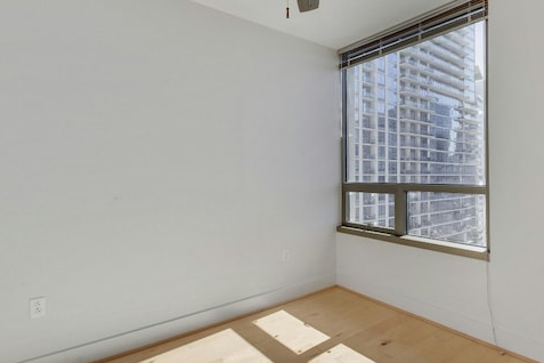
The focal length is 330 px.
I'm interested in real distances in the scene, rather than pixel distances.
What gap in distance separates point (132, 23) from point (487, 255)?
2.84 meters

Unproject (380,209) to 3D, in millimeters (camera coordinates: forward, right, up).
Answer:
(2967, 1013, -257)

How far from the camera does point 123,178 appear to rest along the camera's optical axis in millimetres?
2215

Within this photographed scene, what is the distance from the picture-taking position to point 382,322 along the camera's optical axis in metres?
2.50

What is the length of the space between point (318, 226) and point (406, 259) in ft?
2.89

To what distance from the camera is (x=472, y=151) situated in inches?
90.4

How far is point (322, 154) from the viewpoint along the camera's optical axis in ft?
10.5

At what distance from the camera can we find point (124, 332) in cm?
223

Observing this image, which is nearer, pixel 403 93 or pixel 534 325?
pixel 534 325

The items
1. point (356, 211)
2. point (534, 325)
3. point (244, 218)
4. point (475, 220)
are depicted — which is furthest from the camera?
point (356, 211)

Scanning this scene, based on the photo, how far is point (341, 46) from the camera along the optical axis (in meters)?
3.18

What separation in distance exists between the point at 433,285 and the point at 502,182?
932 mm

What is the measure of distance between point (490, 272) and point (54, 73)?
3015 millimetres

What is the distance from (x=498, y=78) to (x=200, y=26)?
2131mm

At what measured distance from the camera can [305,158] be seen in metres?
3.07

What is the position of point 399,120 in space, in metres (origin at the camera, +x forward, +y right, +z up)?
(2.80, 1.13, 0.54)

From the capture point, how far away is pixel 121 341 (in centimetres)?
222

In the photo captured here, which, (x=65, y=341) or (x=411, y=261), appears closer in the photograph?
(x=65, y=341)

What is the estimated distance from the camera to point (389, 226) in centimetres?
288

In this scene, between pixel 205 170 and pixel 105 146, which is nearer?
pixel 105 146

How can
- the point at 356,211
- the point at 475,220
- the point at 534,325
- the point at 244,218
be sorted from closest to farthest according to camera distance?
the point at 534,325, the point at 475,220, the point at 244,218, the point at 356,211

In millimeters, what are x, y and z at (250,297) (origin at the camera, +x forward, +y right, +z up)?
(2765, -170, -966)

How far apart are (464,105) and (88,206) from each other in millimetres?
2669
